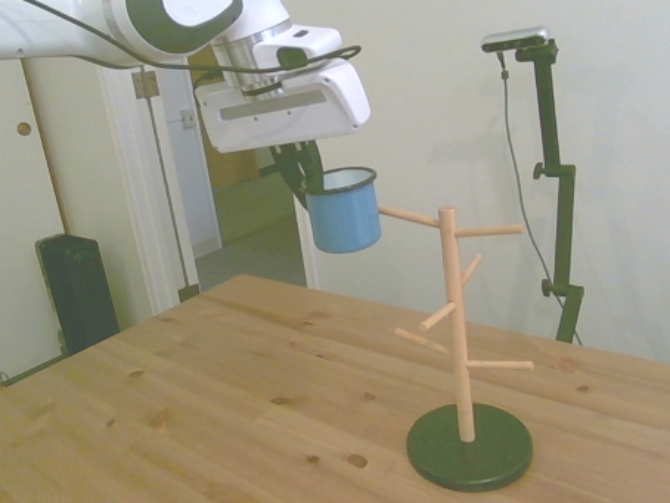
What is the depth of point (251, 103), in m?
0.65
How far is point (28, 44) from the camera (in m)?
0.54
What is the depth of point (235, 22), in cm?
56.5
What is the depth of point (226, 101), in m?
0.66
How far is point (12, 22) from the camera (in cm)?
52.6
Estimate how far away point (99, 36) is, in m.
0.56
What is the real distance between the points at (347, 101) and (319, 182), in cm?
12.8
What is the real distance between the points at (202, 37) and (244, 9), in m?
0.06
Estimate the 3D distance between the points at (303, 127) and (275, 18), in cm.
11.5
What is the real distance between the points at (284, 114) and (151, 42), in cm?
16.7
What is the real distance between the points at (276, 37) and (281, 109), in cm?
7.9
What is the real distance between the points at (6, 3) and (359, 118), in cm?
33.9
